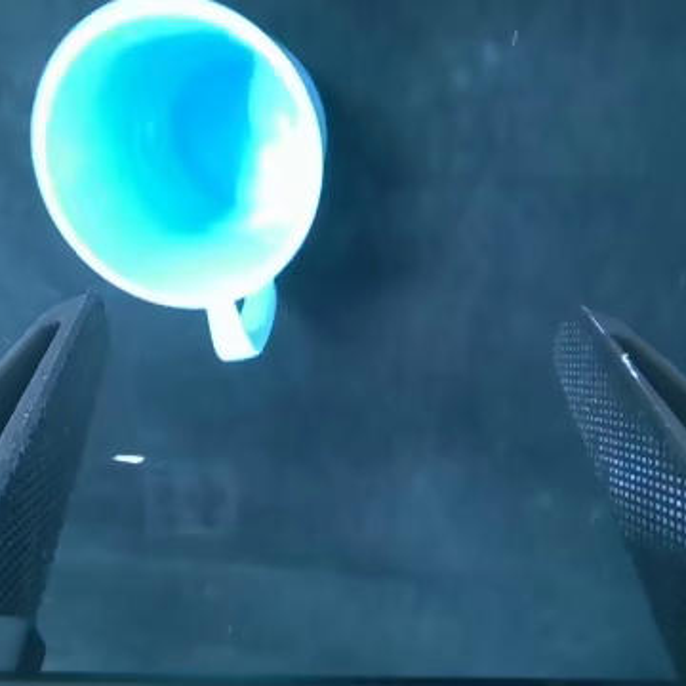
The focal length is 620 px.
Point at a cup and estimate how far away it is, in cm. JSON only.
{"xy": [181, 134], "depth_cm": 24.7}
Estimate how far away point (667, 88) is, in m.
0.222
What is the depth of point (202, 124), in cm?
24.5
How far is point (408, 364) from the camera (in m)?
0.280
